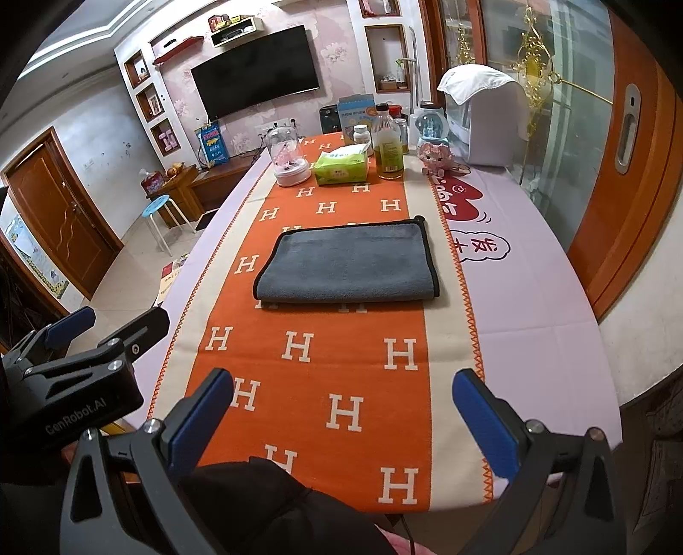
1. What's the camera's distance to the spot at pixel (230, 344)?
40.4 centimetres
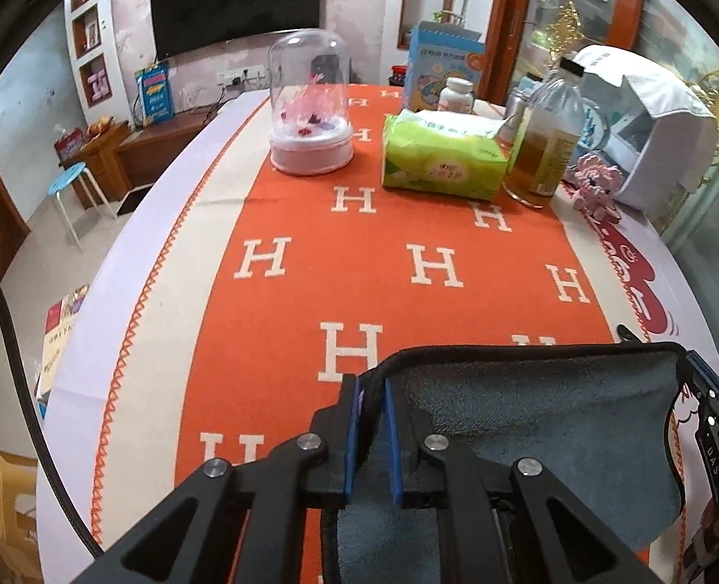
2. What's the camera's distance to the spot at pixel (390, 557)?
11.0 centimetres
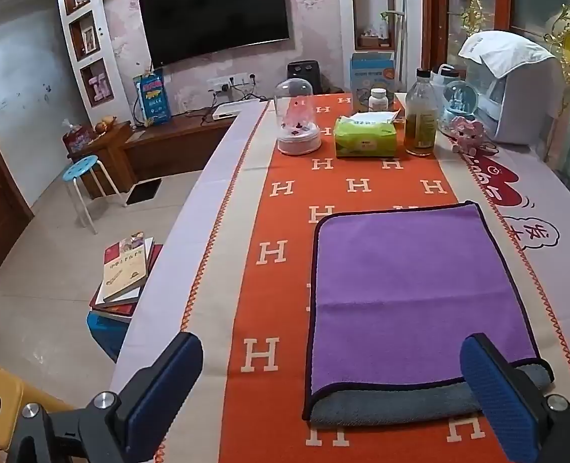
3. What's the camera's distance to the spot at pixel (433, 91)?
56.0 centimetres
